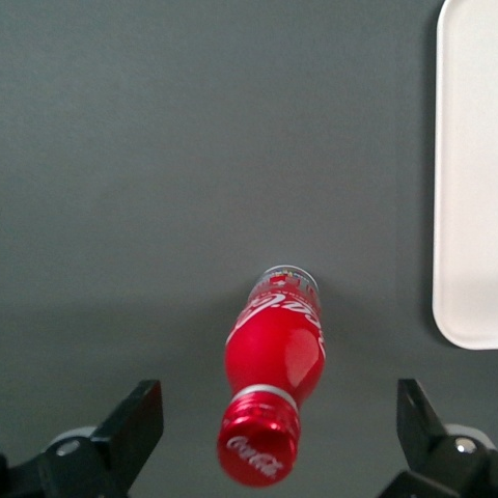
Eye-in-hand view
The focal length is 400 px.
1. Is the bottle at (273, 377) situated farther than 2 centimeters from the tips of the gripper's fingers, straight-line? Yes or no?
no
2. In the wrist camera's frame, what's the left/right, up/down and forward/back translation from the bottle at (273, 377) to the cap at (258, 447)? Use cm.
left: 0.3 centimeters, down: 1.4 centimeters, back: 3.1 centimeters
